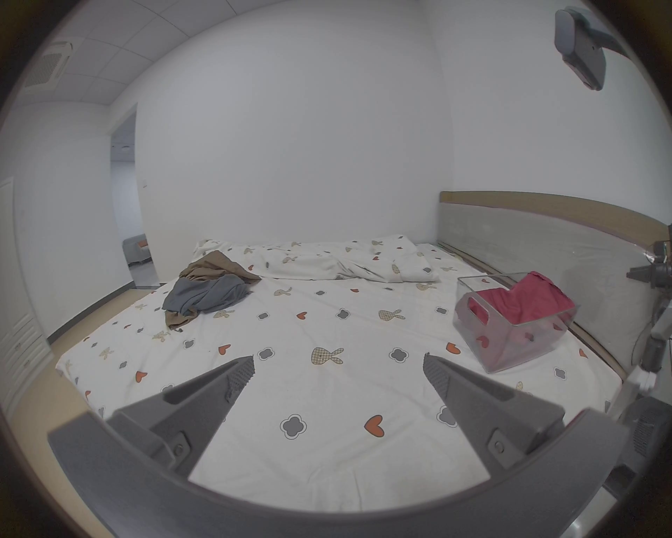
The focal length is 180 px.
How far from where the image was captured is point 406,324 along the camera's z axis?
52.0cm

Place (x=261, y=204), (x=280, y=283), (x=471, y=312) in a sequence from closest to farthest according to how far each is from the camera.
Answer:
(x=471, y=312), (x=280, y=283), (x=261, y=204)

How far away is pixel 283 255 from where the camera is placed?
3.458 ft

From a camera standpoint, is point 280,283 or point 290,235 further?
point 290,235

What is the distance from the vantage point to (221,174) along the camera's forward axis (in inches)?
48.27

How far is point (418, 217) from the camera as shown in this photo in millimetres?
1327

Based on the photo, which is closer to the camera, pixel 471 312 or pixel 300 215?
pixel 471 312

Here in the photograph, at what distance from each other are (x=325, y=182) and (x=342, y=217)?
0.290m

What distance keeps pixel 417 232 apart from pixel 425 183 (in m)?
0.393

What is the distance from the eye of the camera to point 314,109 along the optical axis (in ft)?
3.419

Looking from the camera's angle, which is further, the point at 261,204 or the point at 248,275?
the point at 261,204

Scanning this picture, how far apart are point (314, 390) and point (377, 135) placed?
59.02 inches

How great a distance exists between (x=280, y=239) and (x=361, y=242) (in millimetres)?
636

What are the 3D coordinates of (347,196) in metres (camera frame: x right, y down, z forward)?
(0.087, -0.543, 1.285)

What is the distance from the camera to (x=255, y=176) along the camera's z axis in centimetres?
123.5

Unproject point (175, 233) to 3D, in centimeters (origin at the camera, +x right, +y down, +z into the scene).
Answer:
(-159.9, -36.4, 143.1)

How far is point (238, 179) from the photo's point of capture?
124.3 cm

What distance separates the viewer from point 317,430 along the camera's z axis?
25.7cm

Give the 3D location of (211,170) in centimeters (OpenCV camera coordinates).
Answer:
(-103.7, -82.9, 121.4)

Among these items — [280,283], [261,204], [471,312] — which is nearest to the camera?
[471,312]

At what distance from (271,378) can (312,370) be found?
99 mm

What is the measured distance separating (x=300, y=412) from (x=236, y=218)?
1479 mm

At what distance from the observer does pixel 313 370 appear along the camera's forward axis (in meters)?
0.390
